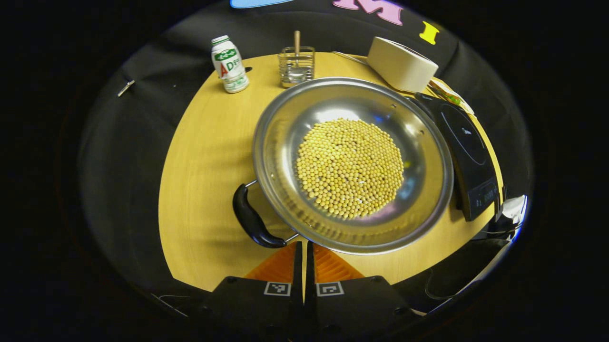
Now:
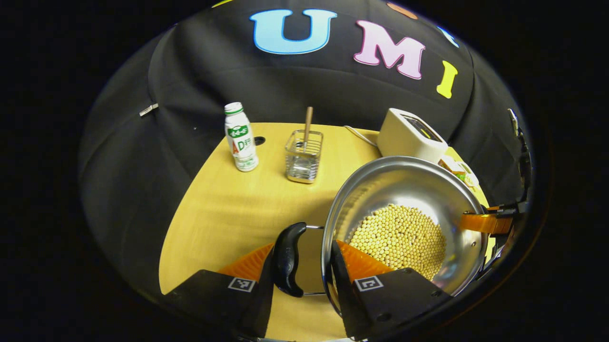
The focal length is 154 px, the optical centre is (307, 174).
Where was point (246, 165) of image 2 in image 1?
[236, 85]
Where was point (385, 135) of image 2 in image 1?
[375, 57]
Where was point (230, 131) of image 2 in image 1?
[217, 56]
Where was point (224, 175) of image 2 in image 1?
[212, 103]
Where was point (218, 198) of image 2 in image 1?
[210, 123]
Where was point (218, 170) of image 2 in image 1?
[205, 103]
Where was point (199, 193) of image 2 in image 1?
[188, 127]
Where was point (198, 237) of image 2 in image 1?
[192, 169]
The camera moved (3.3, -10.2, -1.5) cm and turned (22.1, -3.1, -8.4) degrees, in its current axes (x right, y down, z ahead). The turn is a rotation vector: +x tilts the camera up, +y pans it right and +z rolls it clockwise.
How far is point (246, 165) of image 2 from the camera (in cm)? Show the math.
Match in image 1: (236, 85)
Lens distortion: too large to triangulate
Depth by eye ≈ 36.6 cm
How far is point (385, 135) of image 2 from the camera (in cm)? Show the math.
Match in image 1: (375, 57)
Lens distortion: too large to triangulate
Depth by eye ≈ 45.3 cm
